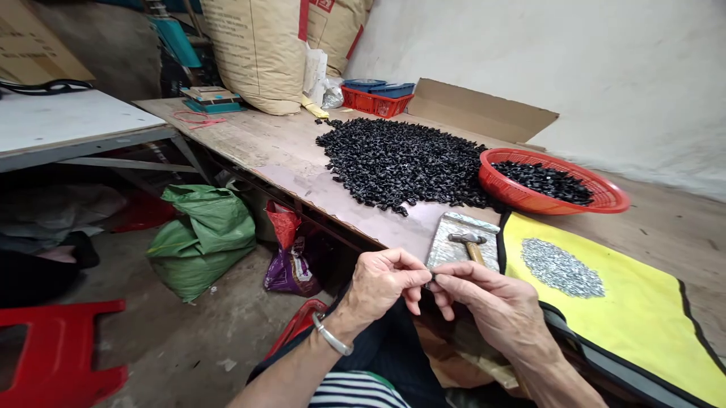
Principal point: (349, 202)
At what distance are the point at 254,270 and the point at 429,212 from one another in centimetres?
96.3

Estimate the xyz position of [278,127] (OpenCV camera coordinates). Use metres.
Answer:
(-0.267, -0.377, 0.674)

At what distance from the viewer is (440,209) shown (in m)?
0.43

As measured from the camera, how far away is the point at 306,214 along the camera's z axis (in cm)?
48.2

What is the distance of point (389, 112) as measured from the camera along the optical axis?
865 millimetres

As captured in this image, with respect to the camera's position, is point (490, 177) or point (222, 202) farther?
point (222, 202)

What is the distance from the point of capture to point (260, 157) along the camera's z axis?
0.51 meters

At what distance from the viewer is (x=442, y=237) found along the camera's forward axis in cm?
34.2

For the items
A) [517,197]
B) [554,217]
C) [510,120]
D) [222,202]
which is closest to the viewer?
[517,197]

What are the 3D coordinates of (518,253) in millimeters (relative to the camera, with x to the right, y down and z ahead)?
(324, 130, 343)

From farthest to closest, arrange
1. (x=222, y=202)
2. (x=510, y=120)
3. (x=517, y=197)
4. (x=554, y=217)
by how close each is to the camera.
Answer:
(x=510, y=120)
(x=222, y=202)
(x=554, y=217)
(x=517, y=197)

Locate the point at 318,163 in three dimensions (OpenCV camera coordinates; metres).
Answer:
(-0.090, -0.149, 0.511)

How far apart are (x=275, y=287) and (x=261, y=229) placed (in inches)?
13.76

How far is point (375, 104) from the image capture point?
33.63 inches

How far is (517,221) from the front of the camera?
1.318ft

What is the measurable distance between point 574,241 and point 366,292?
1.692ft

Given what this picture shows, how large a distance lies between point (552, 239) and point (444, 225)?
24.6 centimetres

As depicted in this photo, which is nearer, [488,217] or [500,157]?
[488,217]

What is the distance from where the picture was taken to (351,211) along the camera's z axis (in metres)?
0.39

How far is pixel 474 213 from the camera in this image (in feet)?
1.40

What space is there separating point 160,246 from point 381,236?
1.04m

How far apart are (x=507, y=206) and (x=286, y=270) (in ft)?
2.69
